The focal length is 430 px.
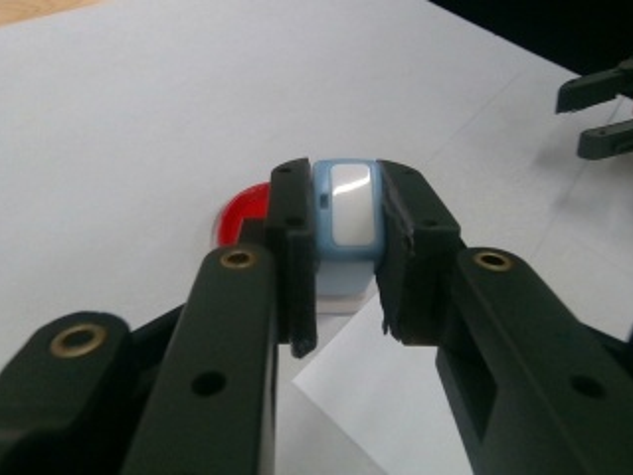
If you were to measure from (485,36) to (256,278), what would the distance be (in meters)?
0.488

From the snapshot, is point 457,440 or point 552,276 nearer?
point 457,440

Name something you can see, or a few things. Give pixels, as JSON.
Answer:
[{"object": "red dish", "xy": [246, 210]}]

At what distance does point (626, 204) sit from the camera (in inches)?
12.67

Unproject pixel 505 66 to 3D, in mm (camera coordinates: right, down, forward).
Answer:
(188, -170, 426)

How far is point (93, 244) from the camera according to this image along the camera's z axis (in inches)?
8.36

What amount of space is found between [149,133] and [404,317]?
0.758ft

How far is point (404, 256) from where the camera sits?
0.288 feet

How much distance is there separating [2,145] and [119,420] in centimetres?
24.7

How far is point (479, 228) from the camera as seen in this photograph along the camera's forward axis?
27.4 centimetres

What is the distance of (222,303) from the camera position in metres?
0.067

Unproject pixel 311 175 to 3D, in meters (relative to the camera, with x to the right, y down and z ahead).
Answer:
(-0.001, -0.016, 0.110)

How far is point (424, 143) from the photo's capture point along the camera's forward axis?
31.9 cm

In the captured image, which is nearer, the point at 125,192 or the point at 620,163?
the point at 125,192

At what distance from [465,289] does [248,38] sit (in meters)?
0.348

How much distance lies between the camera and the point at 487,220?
28.0cm

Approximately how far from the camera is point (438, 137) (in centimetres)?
32.7
